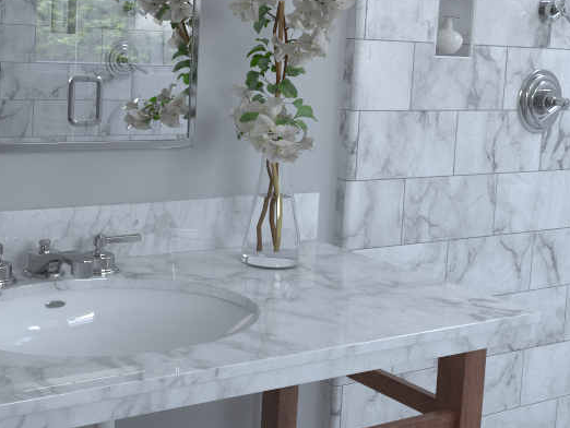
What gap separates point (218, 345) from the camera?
1442 mm

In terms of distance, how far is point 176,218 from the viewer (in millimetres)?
1997

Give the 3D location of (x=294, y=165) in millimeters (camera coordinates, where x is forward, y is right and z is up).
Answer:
(2186, 20, 110)

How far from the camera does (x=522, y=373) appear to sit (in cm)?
447

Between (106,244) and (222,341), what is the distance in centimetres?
53

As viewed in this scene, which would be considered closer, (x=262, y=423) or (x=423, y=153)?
(x=262, y=423)

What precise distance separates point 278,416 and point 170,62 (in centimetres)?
81

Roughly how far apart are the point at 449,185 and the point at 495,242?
36cm

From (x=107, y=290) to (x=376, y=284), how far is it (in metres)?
0.50

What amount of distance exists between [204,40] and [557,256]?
9.85 feet

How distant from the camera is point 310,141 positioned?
178 cm

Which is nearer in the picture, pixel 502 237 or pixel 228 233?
pixel 228 233

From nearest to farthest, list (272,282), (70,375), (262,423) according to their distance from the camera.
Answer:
(70,375) → (272,282) → (262,423)

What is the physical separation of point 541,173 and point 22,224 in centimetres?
337

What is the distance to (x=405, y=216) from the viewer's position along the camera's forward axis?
4813 mm

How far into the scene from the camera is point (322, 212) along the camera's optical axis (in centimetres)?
226

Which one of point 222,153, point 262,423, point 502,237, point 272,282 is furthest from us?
point 502,237

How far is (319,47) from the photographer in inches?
72.0

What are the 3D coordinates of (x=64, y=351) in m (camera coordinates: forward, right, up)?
(1.73, -0.39, -0.24)

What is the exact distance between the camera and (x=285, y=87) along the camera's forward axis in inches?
73.8

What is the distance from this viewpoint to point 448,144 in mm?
4844

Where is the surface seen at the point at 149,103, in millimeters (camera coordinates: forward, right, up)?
(1902, -270, 220)

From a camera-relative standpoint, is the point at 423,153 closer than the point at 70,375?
No
